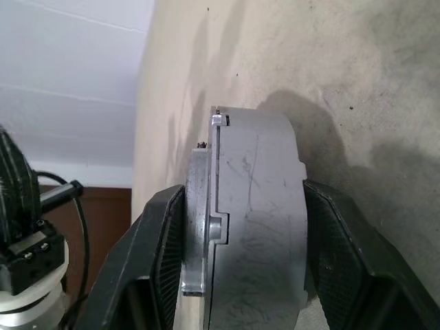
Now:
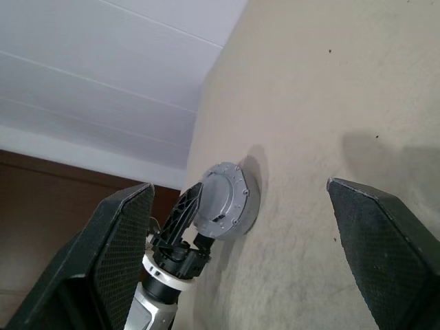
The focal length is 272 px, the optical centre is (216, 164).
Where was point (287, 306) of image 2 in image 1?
hidden
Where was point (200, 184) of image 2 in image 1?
moved
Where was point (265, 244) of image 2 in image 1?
hidden
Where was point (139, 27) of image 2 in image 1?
[55, 21]
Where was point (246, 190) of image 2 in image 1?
moved
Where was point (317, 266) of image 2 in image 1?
hidden
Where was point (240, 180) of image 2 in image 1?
moved
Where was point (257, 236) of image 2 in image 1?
hidden
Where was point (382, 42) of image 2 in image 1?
out of view
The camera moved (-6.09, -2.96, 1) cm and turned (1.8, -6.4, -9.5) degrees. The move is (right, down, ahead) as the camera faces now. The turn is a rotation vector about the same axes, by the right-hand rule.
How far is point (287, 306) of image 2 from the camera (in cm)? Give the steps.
Match in image 1: hidden, so can't triangulate
Estimated depth: about 21.7 cm
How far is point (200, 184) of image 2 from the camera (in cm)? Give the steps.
Match in image 1: it moved, so can't triangulate
Estimated depth: about 32.1 cm
